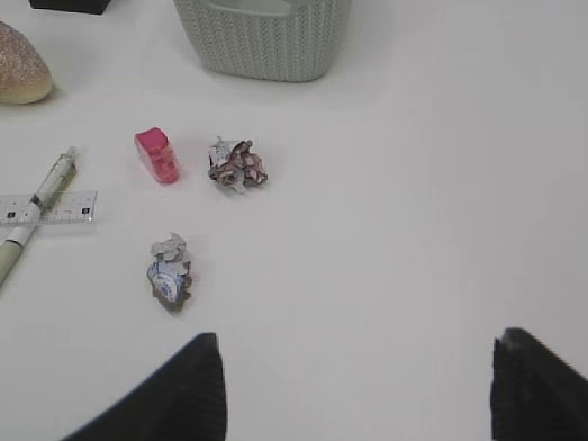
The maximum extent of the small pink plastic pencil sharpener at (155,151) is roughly 4.1 centimetres.
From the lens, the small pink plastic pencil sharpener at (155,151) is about 40.5 centimetres away.
